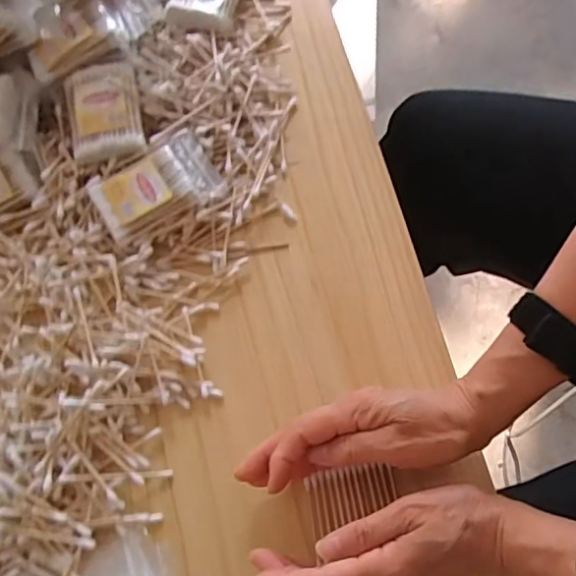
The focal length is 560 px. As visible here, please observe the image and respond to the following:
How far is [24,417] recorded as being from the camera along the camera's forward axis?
1.304ft

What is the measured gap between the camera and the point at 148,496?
0.385 metres

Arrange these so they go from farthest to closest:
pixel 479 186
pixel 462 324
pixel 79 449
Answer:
pixel 462 324
pixel 479 186
pixel 79 449

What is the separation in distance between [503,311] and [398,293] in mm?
558

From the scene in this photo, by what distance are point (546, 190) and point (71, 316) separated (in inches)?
17.09

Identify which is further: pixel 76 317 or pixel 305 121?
pixel 305 121

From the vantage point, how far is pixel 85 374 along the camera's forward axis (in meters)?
0.403

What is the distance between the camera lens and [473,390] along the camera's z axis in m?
0.321

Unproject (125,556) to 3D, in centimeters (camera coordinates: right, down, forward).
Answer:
(-10.5, 17.5, 35.6)

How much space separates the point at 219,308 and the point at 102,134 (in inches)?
6.21

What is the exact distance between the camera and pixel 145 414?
406 millimetres

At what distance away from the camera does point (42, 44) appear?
490 millimetres

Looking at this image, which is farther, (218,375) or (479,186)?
(479,186)

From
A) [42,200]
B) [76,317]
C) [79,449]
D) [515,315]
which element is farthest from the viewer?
[42,200]

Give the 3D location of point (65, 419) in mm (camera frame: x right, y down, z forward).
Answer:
(-148, 91, 391)

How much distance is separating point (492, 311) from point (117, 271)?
2.207 feet

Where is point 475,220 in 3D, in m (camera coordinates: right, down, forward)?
(0.196, -0.068, 0.587)

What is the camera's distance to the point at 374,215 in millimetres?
469

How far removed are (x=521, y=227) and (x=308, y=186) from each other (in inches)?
9.32

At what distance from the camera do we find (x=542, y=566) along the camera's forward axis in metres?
0.264

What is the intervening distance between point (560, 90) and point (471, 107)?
693 millimetres

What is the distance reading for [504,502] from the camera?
301 millimetres

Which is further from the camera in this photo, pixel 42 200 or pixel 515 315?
pixel 42 200
